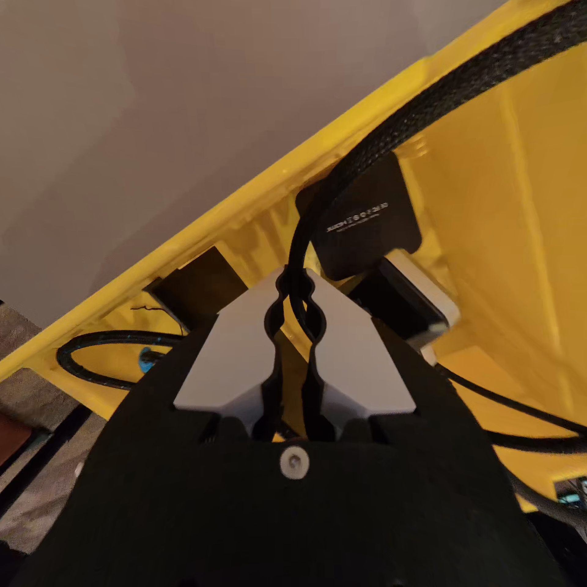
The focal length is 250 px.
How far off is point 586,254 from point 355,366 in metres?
0.082

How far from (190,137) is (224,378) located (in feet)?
0.489

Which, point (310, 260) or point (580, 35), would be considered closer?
point (580, 35)

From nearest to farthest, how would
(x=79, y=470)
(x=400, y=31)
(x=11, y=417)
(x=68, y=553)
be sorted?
(x=68, y=553) → (x=400, y=31) → (x=11, y=417) → (x=79, y=470)

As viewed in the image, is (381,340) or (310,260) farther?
(310,260)

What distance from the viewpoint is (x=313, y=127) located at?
0.145 metres

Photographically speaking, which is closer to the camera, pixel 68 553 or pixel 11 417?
pixel 68 553

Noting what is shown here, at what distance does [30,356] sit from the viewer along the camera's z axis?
0.096 metres

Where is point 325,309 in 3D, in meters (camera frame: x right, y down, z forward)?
(0.013, 0.006, 0.098)

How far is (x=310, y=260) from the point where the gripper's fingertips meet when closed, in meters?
0.022

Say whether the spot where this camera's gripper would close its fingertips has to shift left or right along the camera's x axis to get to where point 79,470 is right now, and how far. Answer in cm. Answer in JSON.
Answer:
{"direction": "left", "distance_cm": 140.2}

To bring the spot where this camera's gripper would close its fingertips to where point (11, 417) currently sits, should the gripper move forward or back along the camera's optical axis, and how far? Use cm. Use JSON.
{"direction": "forward", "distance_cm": 125.1}

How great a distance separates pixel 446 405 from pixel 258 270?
142mm

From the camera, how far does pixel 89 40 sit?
130mm

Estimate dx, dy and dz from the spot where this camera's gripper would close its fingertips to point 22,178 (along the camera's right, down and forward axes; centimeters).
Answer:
(-17.9, -6.1, 0.9)

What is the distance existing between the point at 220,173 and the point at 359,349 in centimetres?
14.0

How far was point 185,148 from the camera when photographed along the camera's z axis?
0.499 feet

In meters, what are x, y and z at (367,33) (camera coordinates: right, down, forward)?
(0.038, -0.133, 0.126)

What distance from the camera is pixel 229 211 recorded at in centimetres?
6.8

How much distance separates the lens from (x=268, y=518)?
42mm

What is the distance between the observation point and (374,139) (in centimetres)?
7.4

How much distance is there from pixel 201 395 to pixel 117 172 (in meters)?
0.166

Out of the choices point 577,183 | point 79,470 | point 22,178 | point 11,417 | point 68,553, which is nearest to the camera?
point 68,553

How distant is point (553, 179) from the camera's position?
7.4cm

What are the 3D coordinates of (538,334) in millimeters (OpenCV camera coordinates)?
(123, 20, 123)

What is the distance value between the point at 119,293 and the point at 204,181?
107mm

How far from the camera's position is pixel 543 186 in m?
0.079
